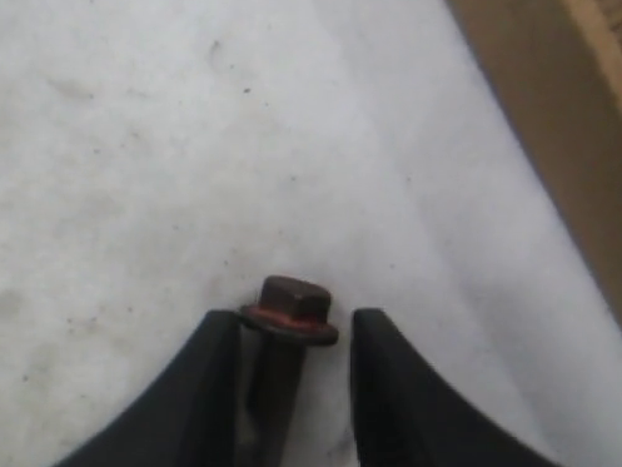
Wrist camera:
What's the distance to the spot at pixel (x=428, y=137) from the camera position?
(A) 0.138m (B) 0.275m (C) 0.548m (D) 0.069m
A
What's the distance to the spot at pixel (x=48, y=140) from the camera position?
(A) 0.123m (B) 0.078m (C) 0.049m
A
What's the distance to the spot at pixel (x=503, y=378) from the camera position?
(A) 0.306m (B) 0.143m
B
